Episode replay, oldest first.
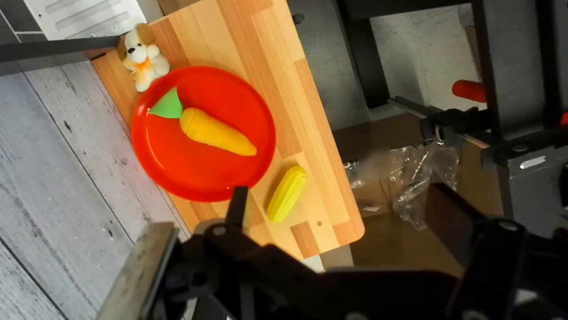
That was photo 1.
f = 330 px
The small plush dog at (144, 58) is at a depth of 0.368 m.
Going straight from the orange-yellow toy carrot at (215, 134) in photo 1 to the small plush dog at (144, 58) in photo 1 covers 0.116 m.
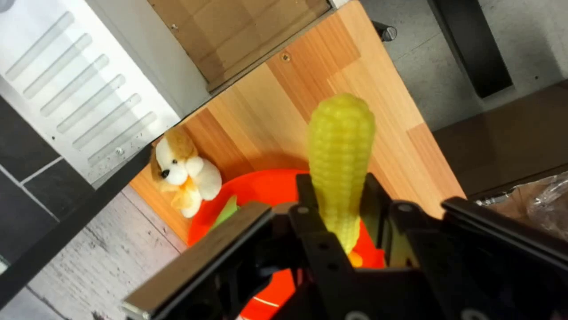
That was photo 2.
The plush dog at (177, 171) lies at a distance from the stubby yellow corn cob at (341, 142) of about 0.158 m.
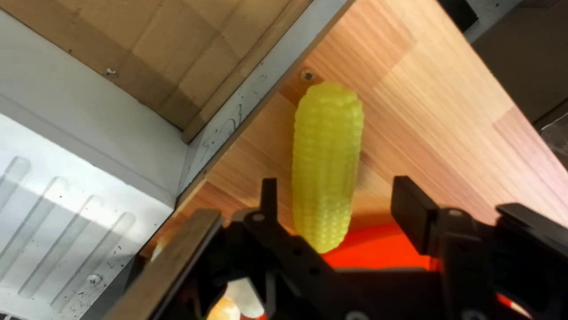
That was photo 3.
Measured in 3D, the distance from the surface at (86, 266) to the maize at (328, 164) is 0.153 m.
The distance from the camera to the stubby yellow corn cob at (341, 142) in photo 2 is 0.139 m.
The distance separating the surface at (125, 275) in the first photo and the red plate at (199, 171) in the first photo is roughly 0.368 m.
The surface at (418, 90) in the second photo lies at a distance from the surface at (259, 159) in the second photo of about 0.674 m.
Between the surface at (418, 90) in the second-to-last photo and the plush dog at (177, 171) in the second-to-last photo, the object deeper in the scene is the surface at (418, 90) in the second-to-last photo.
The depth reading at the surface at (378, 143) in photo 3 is 0.175 m.
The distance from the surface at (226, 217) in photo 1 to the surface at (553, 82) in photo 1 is 0.289 m.
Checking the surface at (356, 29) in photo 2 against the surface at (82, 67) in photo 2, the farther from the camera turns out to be the surface at (82, 67) in photo 2.
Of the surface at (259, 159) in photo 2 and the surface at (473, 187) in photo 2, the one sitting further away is the surface at (473, 187) in photo 2.
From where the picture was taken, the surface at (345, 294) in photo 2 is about 0.074 m away.
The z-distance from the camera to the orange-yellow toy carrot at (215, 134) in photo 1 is 0.402 m.
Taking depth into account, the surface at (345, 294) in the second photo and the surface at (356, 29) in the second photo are 0.197 m apart.
